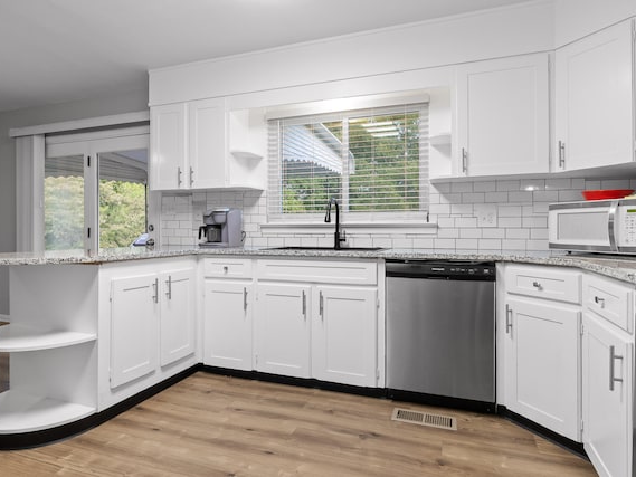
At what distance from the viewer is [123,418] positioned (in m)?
2.40

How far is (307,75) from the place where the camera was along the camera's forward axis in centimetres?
320

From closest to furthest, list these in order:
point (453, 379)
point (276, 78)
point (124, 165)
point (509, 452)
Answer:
point (509, 452), point (453, 379), point (276, 78), point (124, 165)

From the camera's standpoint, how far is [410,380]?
8.51ft

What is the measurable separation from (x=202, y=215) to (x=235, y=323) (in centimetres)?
112

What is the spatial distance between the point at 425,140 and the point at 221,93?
1689 millimetres

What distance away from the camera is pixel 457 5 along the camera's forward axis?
269 centimetres

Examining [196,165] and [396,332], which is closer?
[396,332]

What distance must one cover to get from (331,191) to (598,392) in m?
2.34

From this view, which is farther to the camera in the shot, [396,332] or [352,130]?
[352,130]

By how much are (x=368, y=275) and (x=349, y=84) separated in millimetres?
1422

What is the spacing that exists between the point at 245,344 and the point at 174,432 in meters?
0.86

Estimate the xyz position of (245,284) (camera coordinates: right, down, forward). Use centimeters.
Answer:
(-52, 33, 301)

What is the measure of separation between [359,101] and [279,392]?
228 cm

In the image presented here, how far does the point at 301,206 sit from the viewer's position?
364cm

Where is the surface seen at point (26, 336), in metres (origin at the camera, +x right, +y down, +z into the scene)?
(-1.55, 0.52, 2.22)

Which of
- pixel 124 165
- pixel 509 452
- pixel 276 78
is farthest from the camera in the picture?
pixel 124 165

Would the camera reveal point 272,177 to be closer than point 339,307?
No

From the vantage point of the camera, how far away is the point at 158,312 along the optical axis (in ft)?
8.98

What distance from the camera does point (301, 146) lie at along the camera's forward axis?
3.64 m

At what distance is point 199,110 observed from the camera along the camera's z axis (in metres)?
3.51

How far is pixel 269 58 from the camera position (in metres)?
3.31

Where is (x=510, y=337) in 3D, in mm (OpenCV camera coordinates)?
(1078, 558, 2366)
